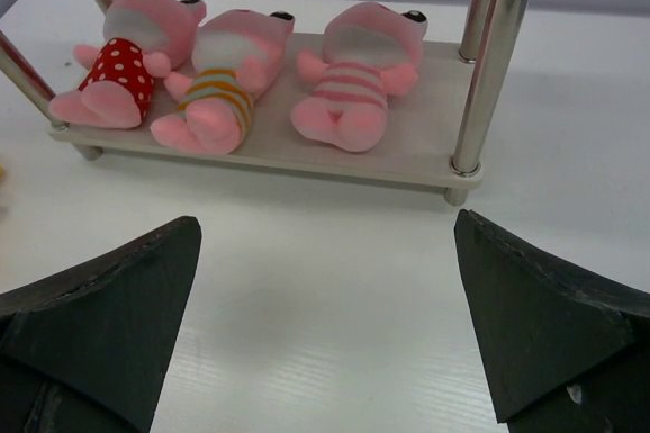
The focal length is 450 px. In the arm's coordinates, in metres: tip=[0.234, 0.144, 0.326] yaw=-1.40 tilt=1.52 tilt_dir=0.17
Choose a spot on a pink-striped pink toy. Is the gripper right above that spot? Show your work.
Pink-striped pink toy: at (370, 59)
Going straight down, the gripper lands at: (371, 394)
Offset right in the picture ≈ 0.020 m
Offset up in the picture ≈ 0.274 m
Picture right, in the arm's axes = (cos(yaw), sin(yaw)) = (cos(-1.40), sin(-1.40)) = (0.170, -0.985)
Picture up, in the arm's axes = (-sin(yaw), cos(yaw)) = (0.985, 0.170)
Move = offset right × picture right + offset up × picture up = 0.020 × (0.170, -0.985) + 0.274 × (0.985, 0.170) = (0.273, 0.027) m
Target = tip + move = (0.234, 0.144) + (0.273, 0.027) = (0.507, 0.171) m
Distance to move = √(0.273² + 0.027²) = 0.274 m
Lined up (within 0.02 m)? 0.274 ≥ 0.02, so no
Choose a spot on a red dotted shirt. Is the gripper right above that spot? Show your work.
Red dotted shirt: at (118, 62)
Going straight down, the gripper lands at: (371, 394)
Offset right in the picture ≈ -0.243 m
Offset up in the picture ≈ 0.294 m
Picture right, in the arm's axes = (cos(yaw), sin(yaw)) = (cos(-1.40), sin(-1.40)) = (0.170, -0.985)
Picture up, in the arm's axes = (-sin(yaw), cos(yaw)) = (0.985, 0.170)
Move = offset right × picture right + offset up × picture up = -0.243 × (0.170, -0.985) + 0.294 × (0.985, 0.170) = (0.248, 0.289) m
Target = tip + move = (0.234, 0.144) + (0.248, 0.289) = (0.482, 0.433) m
Distance to move = √(0.248² + 0.289²) = 0.381 m
Lined up (within 0.02 m)? 0.381 ≥ 0.02, so no
